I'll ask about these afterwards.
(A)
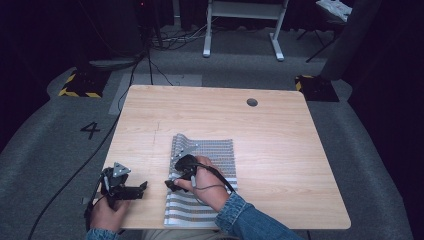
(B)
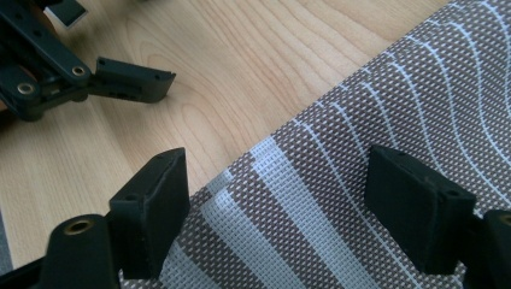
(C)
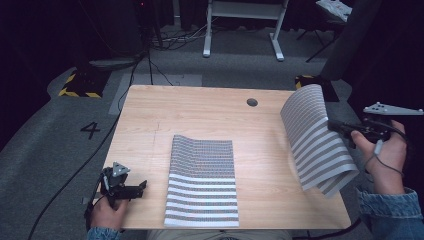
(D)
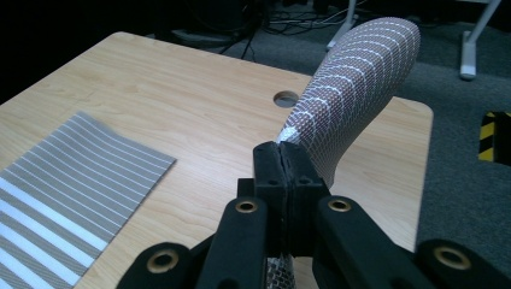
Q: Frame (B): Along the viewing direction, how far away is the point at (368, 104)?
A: 102 mm.
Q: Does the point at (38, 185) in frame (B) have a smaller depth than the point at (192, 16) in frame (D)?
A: Yep.
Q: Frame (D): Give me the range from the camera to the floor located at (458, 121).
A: 1328 mm.
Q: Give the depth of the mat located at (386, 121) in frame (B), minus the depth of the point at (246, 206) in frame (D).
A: 29 mm.
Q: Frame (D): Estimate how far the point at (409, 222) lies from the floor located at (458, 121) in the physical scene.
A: 1312 mm.
